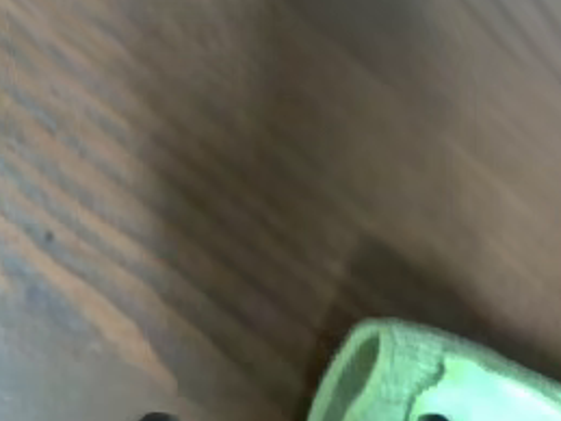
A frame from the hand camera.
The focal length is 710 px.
How far from the camera would you say point (x=546, y=317) is?
A: 64.5 cm
B: 30.3 cm
B
Estimate the camera's range to point (x=289, y=139).
A: 8.3 cm
B: 14.7 cm
C: 26.2 cm
D: 4.7 cm
C
Compute the depth of point (x=98, y=31) in camera coordinates.
A: 4.5 cm
B: 13.7 cm
C: 7.9 cm
D: 23.8 cm
D
please estimate depth for point (x=219, y=372)
A: 120.2 cm
B: 24.8 cm
C: 71.0 cm
D: 41.9 cm
B
What's the depth of point (x=375, y=391) in this frame?
A: 15.0 cm
B: 10.1 cm
C: 6.8 cm
D: 22.2 cm
D
How much distance lies between point (x=546, y=317) and point (x=375, y=391), point to point?
A: 53.4 cm
B: 25.1 cm
C: 11.8 cm
C
